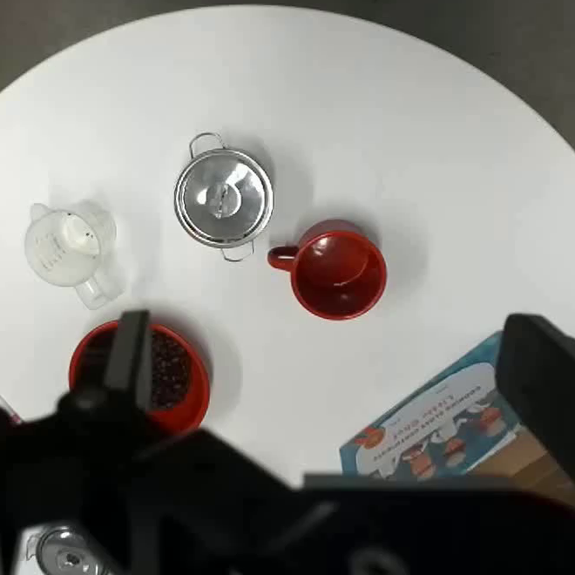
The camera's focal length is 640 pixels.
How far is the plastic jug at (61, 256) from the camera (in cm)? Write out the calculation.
Physical span ≈ 8.3 cm
Edges: (27, 260), (108, 252)
Apparent span = √((108 − 27)² + (260 − 252)²) = 81 px
Distance from the camera = focal length × physical span ÷ apparent span = 640 × 8.3 ÷ 81 = 65.6 cm
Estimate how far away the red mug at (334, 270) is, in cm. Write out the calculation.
Physical span ≈ 9.9 cm
Edges: (306, 233), (366, 311)
Apparent span = √((366 − 306)² + (311 − 233)²) = 98 px
Distance from the camera = focal length × physical span ÷ apparent span = 640 × 9.9 ÷ 98 = 64.7 cm
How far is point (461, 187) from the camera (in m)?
0.657
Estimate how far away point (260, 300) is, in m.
0.730
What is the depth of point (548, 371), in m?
0.140
